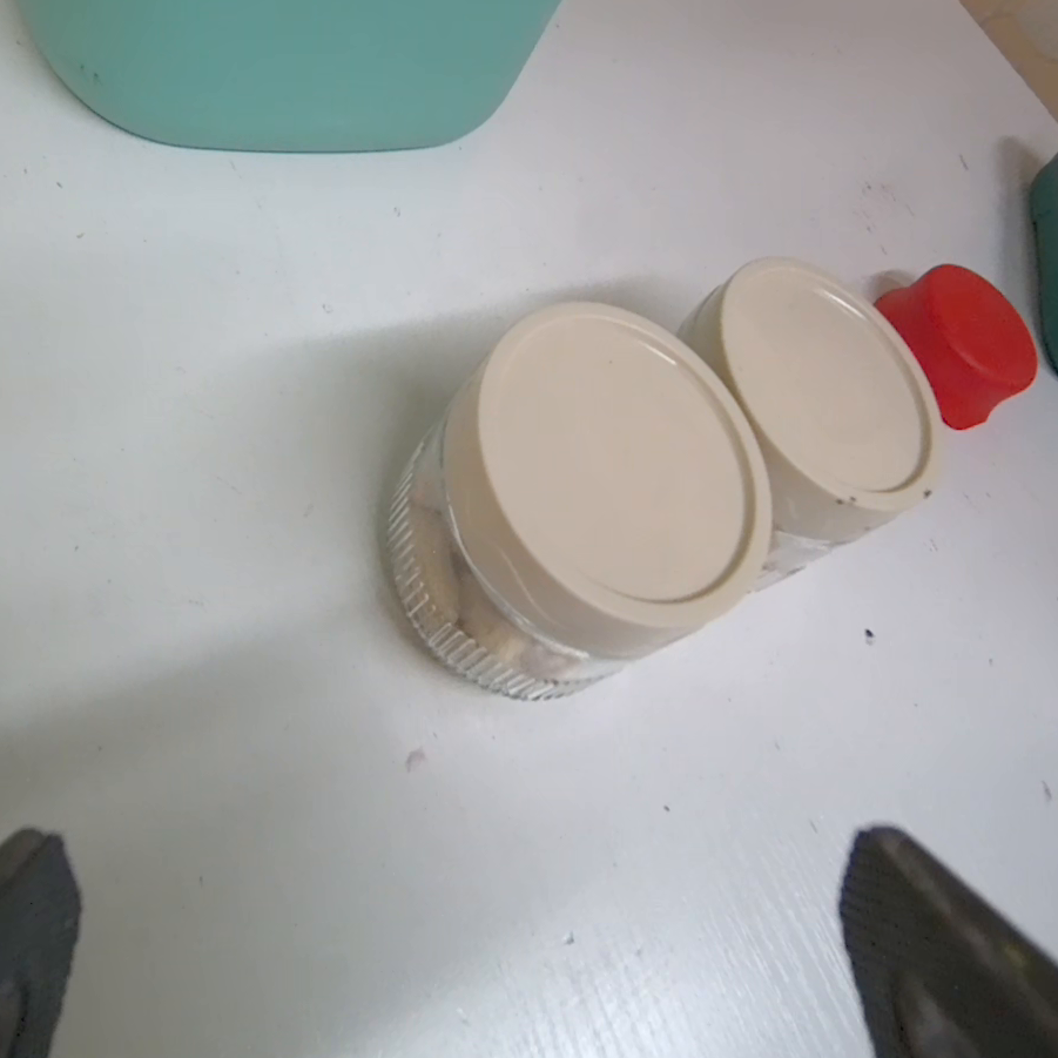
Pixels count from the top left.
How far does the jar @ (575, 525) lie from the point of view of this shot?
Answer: 170 millimeters
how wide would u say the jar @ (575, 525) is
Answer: 99 millimeters
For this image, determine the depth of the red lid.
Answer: 350 millimeters
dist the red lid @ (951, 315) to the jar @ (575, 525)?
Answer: 273 millimeters
